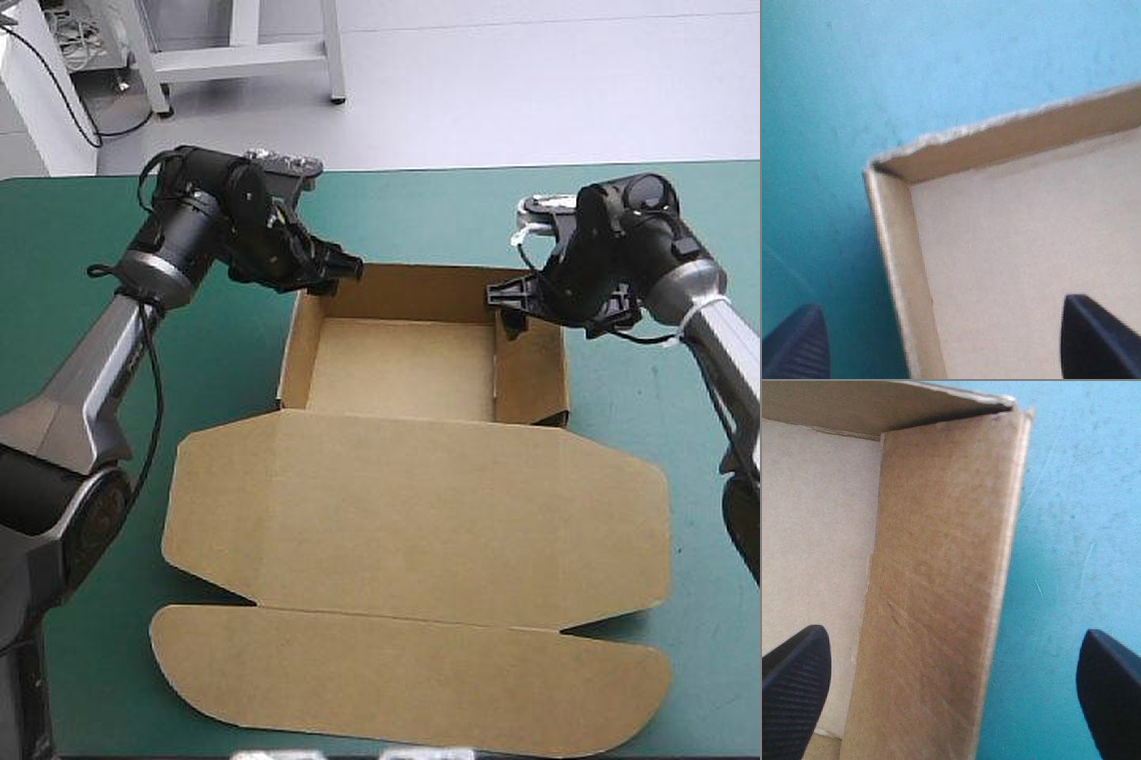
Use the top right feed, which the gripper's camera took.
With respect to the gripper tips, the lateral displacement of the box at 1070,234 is seven centimetres to the right.
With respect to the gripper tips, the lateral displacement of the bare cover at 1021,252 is five centimetres to the right.
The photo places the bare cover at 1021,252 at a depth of twenty-seven centimetres.
